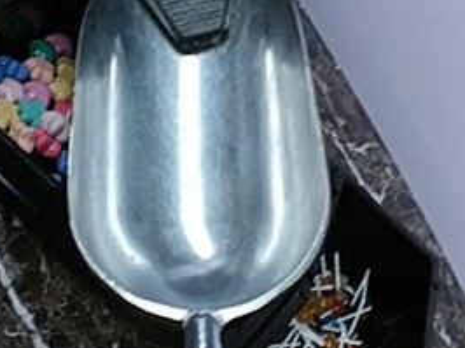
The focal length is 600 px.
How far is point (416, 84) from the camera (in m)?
0.713
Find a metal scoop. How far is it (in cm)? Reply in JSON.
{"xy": [200, 184], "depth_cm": 16.0}
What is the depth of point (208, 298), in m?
0.135
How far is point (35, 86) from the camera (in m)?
0.394
